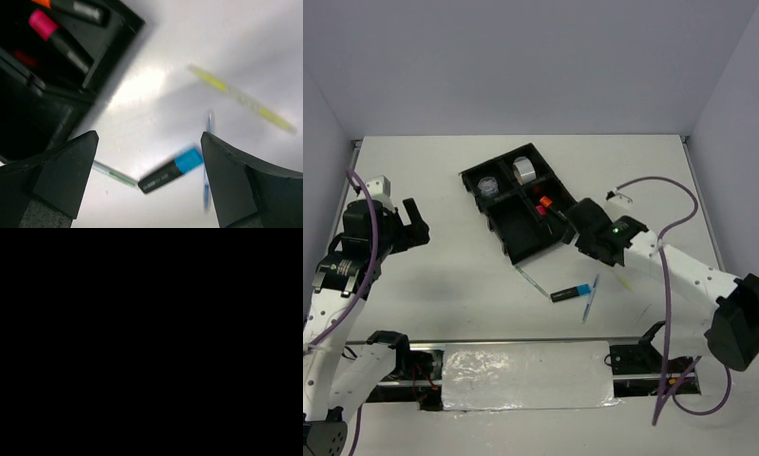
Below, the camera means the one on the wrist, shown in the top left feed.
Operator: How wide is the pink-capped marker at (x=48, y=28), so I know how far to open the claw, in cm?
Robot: 3.7
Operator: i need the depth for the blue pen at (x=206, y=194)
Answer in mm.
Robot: 271
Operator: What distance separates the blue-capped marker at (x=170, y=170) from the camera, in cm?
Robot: 25.8
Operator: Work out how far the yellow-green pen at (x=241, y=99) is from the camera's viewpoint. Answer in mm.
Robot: 231
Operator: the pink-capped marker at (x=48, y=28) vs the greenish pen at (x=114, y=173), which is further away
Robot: greenish pen
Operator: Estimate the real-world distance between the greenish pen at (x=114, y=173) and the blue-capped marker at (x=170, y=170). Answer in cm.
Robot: 9.7
